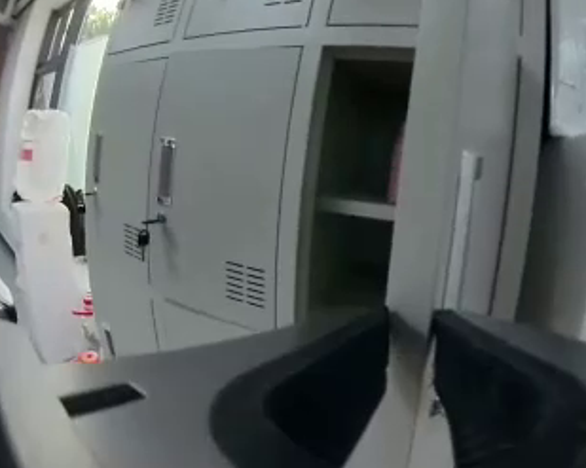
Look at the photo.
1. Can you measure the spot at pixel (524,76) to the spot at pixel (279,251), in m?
0.384
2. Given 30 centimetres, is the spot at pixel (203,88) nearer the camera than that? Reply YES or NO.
NO
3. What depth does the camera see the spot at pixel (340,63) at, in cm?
35.4
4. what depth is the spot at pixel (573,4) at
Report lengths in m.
0.157
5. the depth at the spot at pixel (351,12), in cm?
30.3
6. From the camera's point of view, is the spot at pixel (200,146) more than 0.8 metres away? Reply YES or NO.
NO
